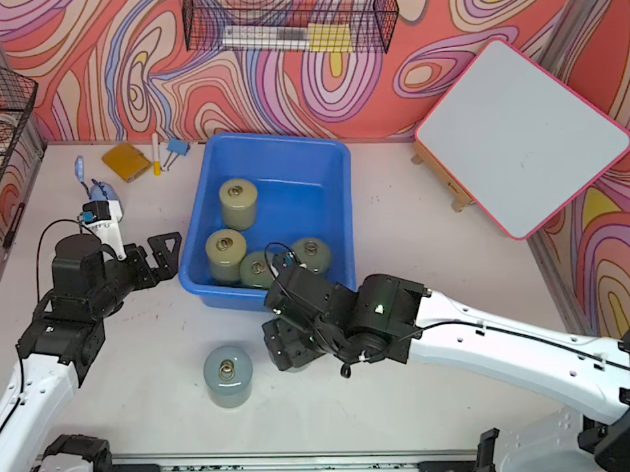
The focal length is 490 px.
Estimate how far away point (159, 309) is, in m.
0.948
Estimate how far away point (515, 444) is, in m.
0.611
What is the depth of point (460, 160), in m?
1.088
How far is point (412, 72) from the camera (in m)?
1.119
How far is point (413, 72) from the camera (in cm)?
111.8
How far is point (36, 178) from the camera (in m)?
1.181
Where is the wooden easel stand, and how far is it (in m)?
(423, 153), 1.132 m
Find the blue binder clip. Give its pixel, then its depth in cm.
(175, 147), 120.9 cm
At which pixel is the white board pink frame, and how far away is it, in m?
(522, 153), 0.978 m
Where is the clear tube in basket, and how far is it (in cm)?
(268, 38), 83.6 cm
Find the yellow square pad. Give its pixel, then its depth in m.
(126, 160), 1.180 m
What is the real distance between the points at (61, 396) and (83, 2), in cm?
76.5
